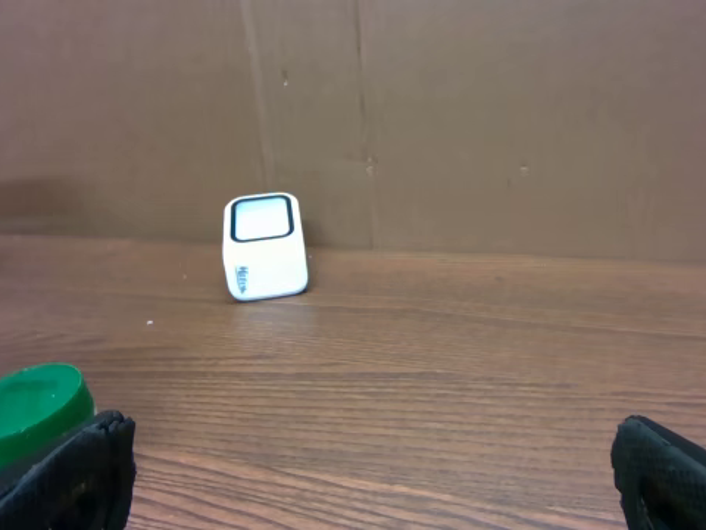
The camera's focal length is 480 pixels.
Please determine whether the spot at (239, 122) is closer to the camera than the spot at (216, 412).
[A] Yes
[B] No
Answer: [B]
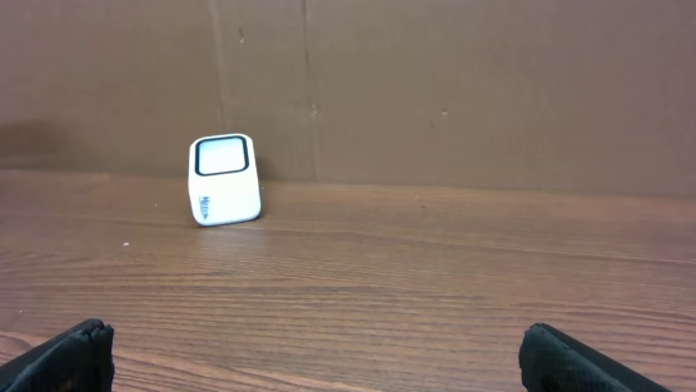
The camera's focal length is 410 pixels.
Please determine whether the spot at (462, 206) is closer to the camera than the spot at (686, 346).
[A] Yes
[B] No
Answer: [B]
